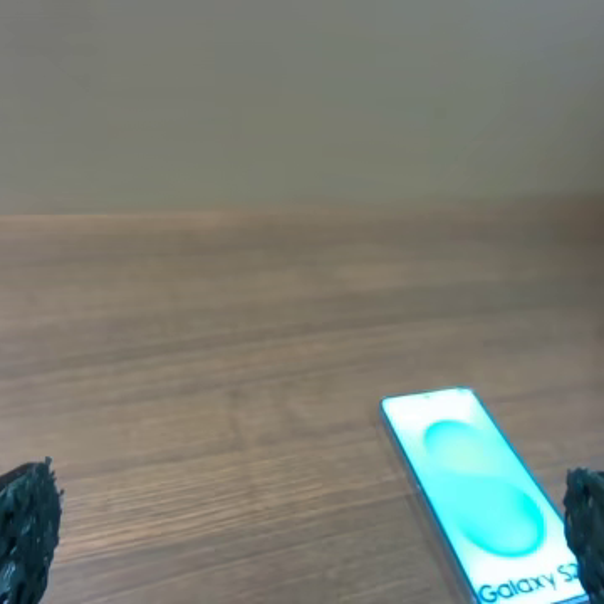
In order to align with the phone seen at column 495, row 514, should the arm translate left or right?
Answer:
right
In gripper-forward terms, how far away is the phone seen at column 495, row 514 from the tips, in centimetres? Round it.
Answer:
14
